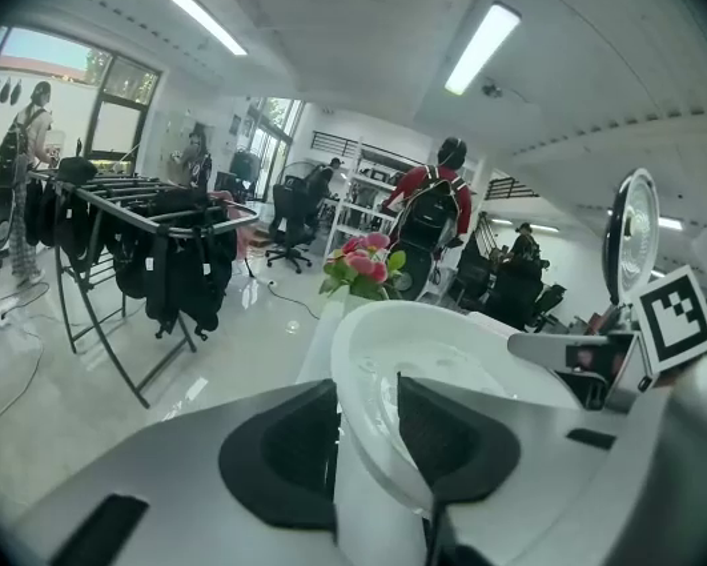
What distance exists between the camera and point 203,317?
452mm

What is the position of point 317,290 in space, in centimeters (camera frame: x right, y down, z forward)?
(-41.0, 9.0, 226.9)

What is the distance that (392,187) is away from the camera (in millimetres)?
2691

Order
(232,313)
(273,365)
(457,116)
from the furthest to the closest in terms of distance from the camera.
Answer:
(457,116), (232,313), (273,365)

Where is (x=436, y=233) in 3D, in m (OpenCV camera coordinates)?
(0.527, -0.320, 1.205)

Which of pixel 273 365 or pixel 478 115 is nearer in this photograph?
pixel 273 365

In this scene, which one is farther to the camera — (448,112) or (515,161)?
(515,161)

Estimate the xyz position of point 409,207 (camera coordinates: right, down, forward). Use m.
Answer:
(0.352, -0.486, 1.202)

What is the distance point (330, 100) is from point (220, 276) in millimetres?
3793

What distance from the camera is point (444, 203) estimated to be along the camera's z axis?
3.655 ft

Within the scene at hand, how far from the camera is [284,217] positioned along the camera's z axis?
2.28 m

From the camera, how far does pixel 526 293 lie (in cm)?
156.9

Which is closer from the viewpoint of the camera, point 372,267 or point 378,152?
point 372,267

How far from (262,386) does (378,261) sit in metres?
1.08

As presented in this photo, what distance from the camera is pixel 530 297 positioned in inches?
61.38

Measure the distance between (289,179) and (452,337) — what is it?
2.44 metres

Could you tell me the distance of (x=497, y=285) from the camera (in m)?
1.73

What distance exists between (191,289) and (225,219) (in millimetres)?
341

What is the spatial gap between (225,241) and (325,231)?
327.7cm

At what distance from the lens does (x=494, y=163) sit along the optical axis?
2753mm

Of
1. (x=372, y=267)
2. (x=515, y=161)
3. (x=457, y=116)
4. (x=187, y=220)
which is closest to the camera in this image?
(x=372, y=267)

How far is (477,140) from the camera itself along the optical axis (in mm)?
2652

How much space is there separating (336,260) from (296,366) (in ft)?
3.71
